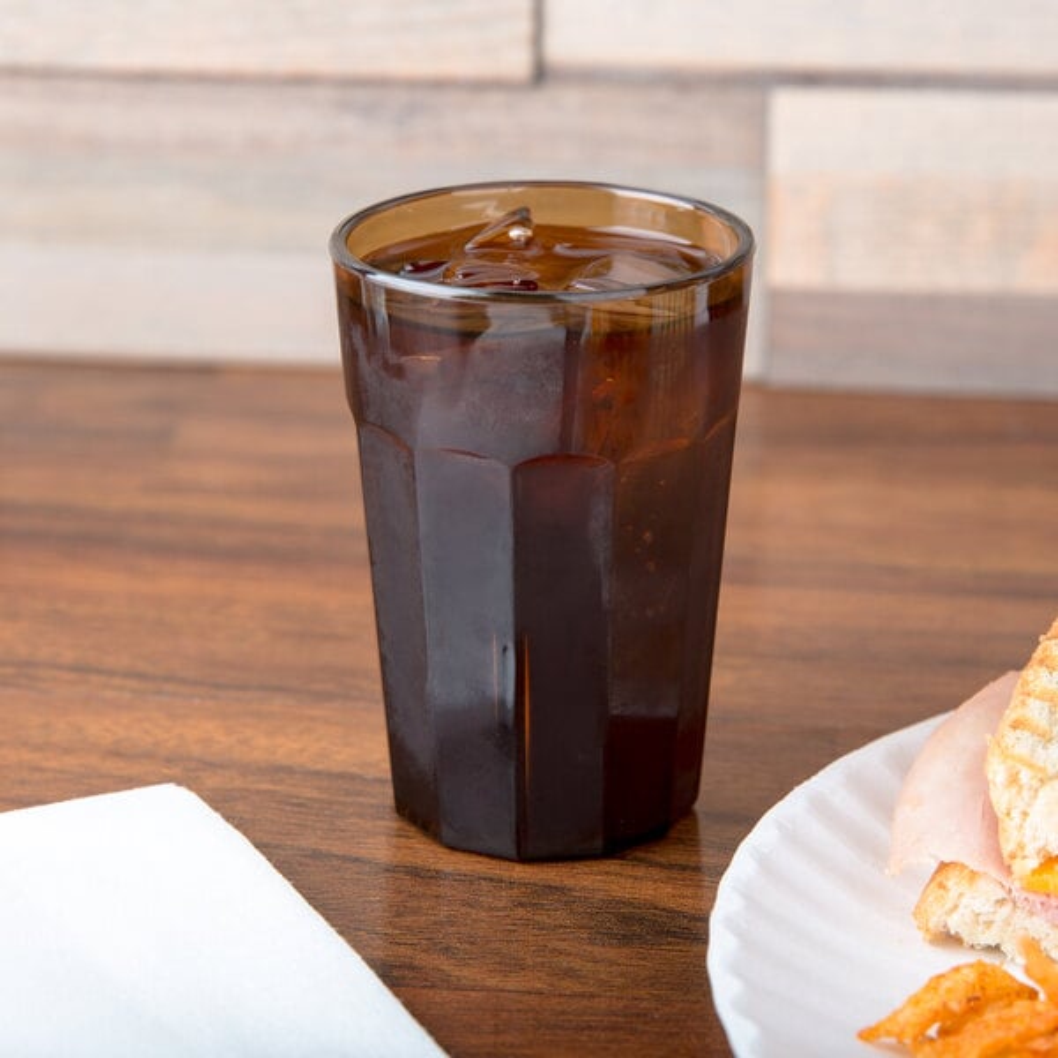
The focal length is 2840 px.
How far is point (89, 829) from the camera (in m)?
0.515
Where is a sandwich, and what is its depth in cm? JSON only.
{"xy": [988, 815], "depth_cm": 49.0}
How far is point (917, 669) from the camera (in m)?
0.615
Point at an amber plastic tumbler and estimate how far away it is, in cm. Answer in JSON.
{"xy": [543, 521], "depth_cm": 49.8}
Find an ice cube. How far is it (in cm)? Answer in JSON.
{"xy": [630, 270], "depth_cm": 50.3}
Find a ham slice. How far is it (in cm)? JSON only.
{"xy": [953, 792], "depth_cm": 49.5}
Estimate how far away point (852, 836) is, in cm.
50.5
